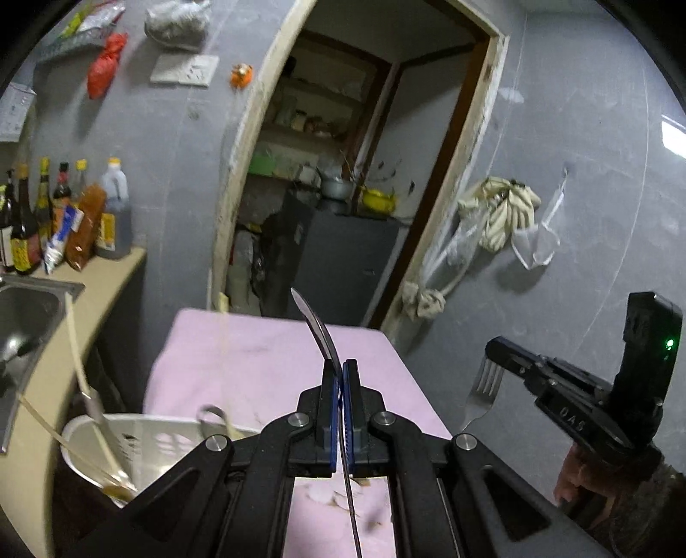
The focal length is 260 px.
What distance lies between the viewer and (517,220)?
65.6 cm

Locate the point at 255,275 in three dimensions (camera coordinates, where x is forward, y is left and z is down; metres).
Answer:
(1.754, 0.573, -0.163)

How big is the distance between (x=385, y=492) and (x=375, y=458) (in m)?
0.297

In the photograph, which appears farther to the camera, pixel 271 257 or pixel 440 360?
pixel 271 257

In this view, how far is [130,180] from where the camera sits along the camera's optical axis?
0.474 m

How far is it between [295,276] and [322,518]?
1078 millimetres

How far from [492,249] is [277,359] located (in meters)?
0.741

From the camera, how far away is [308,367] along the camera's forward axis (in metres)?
0.446

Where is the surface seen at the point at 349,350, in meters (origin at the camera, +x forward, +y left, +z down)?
(0.531, -0.020, 0.105)

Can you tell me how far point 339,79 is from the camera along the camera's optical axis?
149.2cm

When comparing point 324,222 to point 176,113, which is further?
point 324,222

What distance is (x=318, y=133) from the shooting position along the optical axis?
5.516 ft

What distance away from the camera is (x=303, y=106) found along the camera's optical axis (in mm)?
1561

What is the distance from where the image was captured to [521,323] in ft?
2.242

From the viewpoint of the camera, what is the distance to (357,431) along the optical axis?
7.4 centimetres

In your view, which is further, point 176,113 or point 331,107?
point 331,107

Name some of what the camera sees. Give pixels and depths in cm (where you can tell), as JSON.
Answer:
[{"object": "spoon", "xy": [317, 331]}, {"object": "pink-covered table", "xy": [257, 356], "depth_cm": 41.8}, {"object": "fork", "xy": [482, 395]}, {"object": "white utensil holder", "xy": [172, 434], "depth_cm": 17.2}]

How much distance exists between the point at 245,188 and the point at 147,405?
173.6cm
